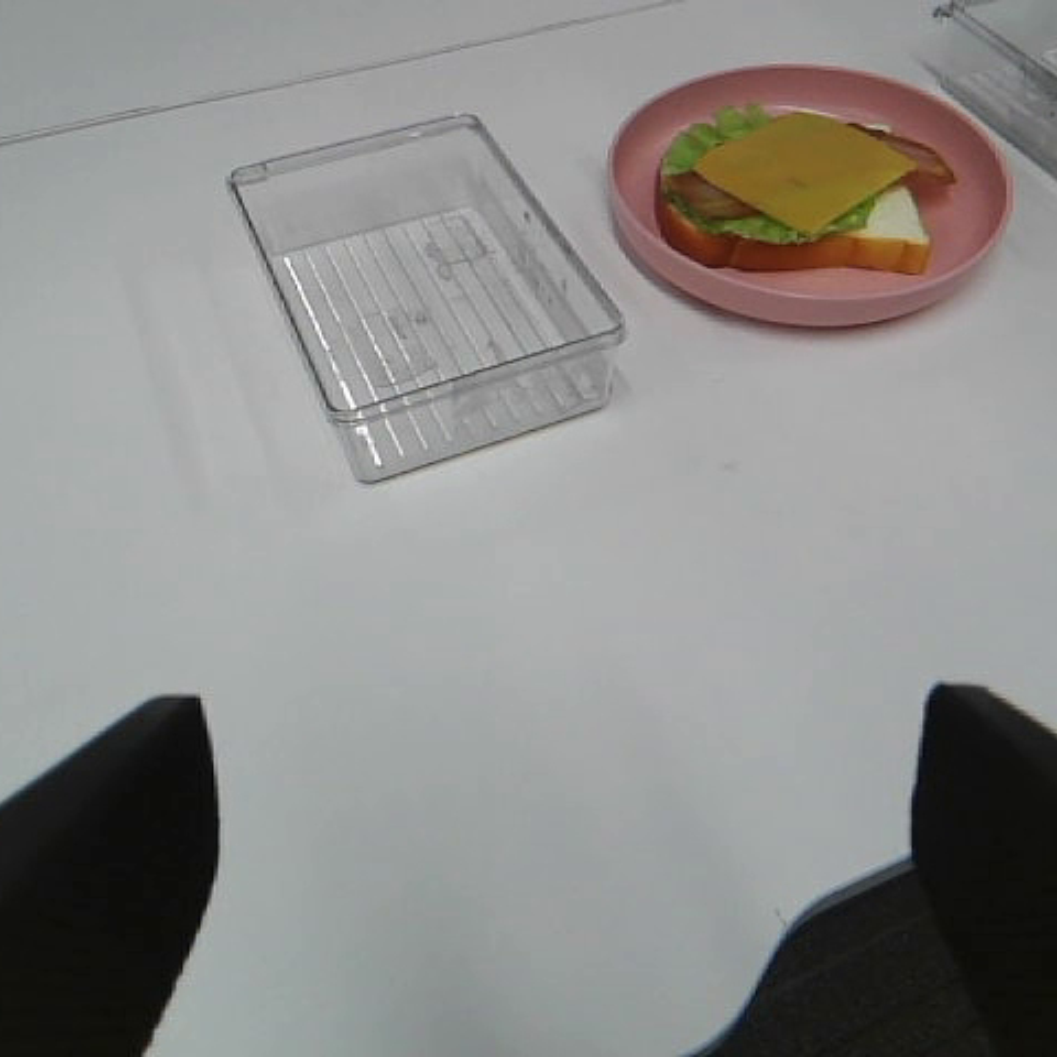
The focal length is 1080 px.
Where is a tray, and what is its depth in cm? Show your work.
Position in the image: (423, 285)
Edge pixels: (298, 341), (557, 229)
Apparent size = sqrt((557 - 298)^2 + (341 - 229)^2) = 282 px
True size: about 13.7 cm
Depth = focal length * true size / apparent size = 1080 * 13.7 / 282 = 52.5 cm
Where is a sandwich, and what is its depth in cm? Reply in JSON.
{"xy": [796, 188], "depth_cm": 55.7}
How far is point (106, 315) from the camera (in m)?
0.544
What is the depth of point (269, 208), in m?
0.557
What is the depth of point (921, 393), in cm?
50.7
